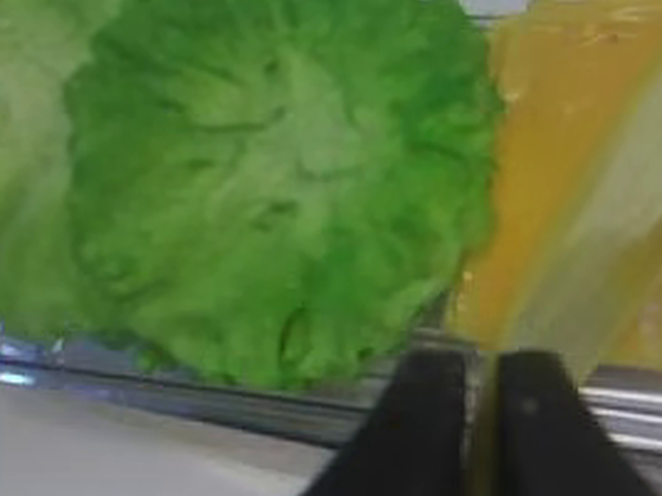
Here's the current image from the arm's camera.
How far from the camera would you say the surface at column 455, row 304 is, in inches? The depth is 11.4 in.
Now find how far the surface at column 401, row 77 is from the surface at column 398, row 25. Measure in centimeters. Somewhere around 1.5 cm.
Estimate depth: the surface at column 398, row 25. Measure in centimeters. Roughly 31.3 cm from the viewpoint.
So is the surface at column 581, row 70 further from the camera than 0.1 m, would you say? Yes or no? yes
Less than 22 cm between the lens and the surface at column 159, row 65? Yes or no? no
